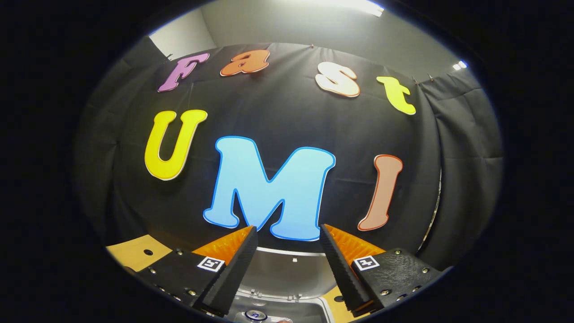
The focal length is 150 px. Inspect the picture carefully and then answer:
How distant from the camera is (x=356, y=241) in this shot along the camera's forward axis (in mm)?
101

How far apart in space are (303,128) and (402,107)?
1.546ft

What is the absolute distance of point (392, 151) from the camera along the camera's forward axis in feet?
1.252

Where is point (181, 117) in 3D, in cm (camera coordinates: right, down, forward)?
(-38.4, -19.6, 37.3)

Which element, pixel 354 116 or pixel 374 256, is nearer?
pixel 374 256

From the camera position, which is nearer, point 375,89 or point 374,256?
point 374,256

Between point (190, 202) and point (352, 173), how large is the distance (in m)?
0.495

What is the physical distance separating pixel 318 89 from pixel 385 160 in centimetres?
34.1

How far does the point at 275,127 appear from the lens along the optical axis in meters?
0.380

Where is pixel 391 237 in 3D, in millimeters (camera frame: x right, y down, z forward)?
(388, 310, 372)

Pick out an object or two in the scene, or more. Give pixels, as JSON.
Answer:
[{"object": "lid", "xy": [287, 269]}]

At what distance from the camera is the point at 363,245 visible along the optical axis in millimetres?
92

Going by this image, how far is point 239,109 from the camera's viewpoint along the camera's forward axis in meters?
0.387

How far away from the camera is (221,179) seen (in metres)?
0.351

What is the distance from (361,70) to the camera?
442 millimetres

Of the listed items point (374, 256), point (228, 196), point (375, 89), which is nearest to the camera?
point (374, 256)

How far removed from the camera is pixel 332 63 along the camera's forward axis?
1.446 ft

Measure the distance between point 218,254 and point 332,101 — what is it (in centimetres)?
49.1
